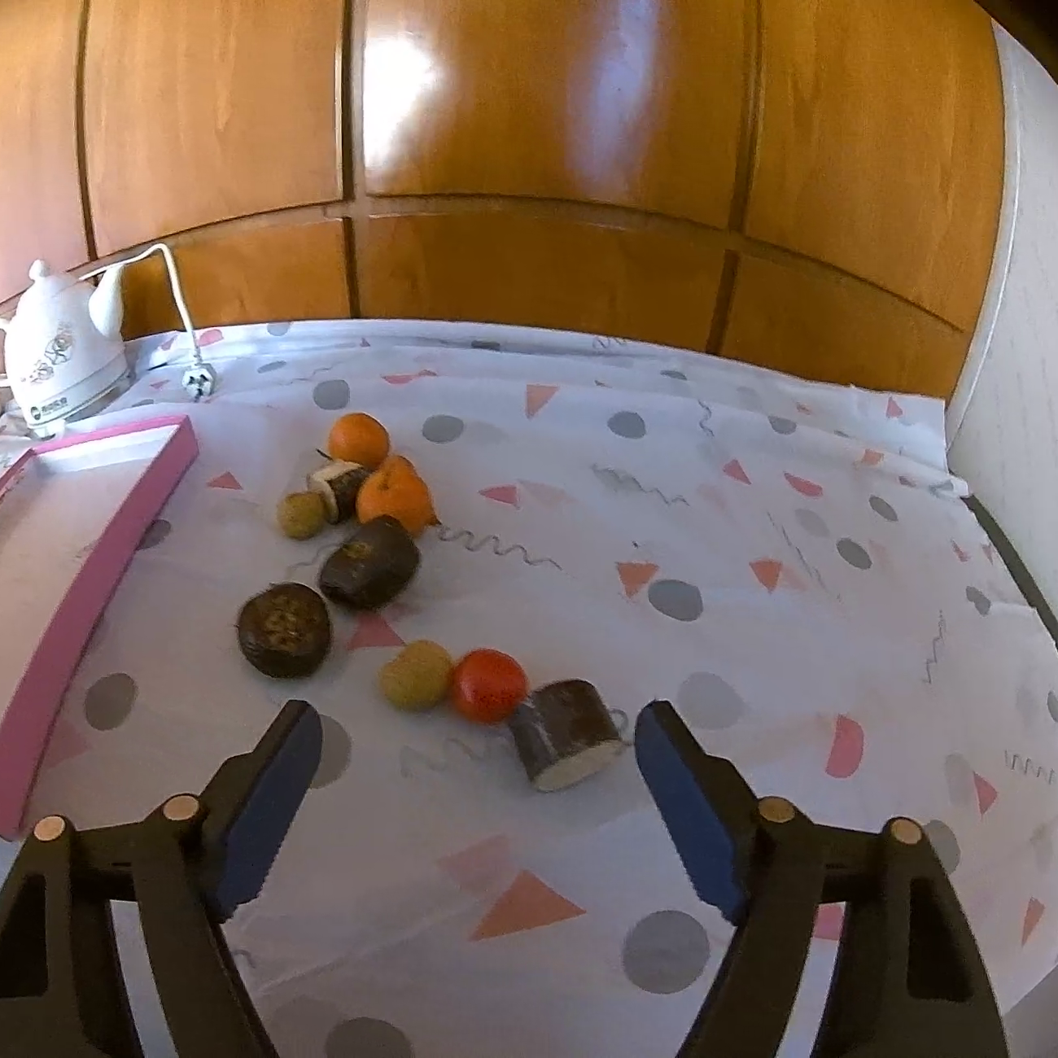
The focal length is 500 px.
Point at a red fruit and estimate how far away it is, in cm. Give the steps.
Position in the image: (489, 681)
Opposite edges: (461, 714), (511, 657)
Size in pixels = √((511 − 461)² + (714 − 657)²) = 76 px
Physical size ≈ 2.8 cm
Depth = focal length × physical size / size in pixels = 500 × 2.8 / 76 = 18.4 cm
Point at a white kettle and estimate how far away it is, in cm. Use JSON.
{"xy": [82, 317], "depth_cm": 35.1}
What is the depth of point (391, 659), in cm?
20.8
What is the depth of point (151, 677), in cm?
18.7
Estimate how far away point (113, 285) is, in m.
0.359
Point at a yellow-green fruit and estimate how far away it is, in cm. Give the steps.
Position in the image: (417, 677)
Opposite edges: (389, 702), (447, 652)
Size in pixels = √((447 − 389)² + (702 − 652)²) = 77 px
Physical size ≈ 2.9 cm
Depth = focal length × physical size / size in pixels = 500 × 2.9 / 77 = 18.8 cm
